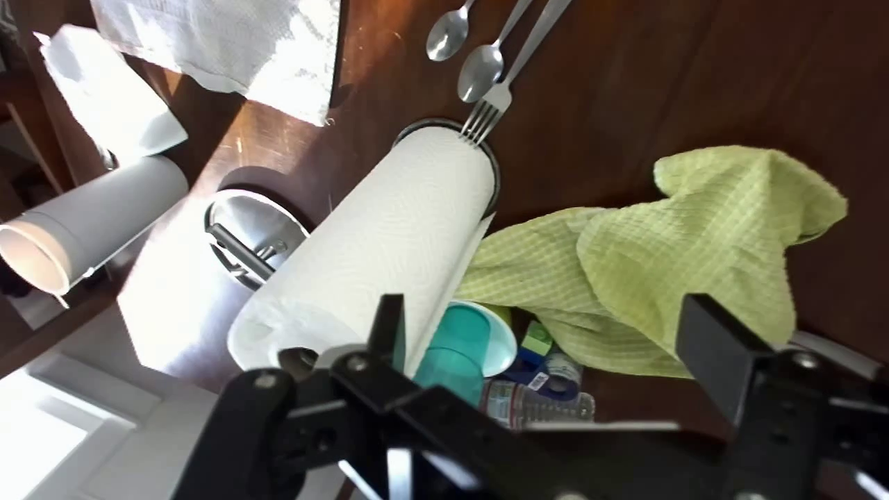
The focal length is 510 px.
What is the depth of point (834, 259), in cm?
47.6
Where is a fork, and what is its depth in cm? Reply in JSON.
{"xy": [492, 106], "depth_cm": 48.1}
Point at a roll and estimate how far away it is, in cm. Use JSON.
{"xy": [393, 244], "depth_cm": 35.7}
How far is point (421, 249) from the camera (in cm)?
37.2
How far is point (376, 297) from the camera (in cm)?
31.8
